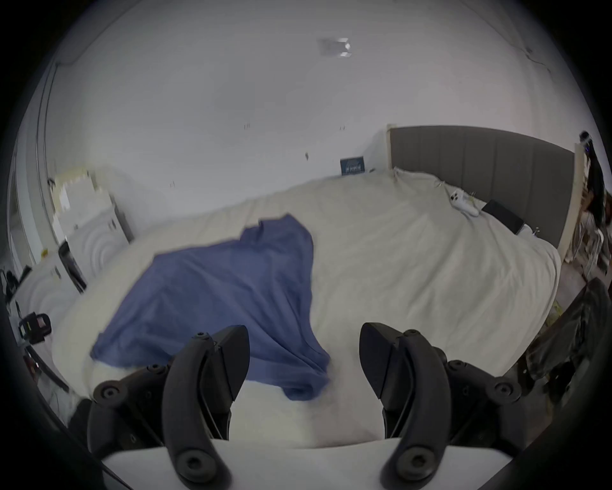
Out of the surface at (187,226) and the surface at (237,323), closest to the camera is the surface at (237,323).
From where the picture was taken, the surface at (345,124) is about 41 in away.
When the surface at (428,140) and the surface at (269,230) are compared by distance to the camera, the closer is the surface at (269,230).
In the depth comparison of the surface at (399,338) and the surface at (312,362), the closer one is the surface at (399,338).
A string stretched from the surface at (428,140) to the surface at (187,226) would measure 53 in.
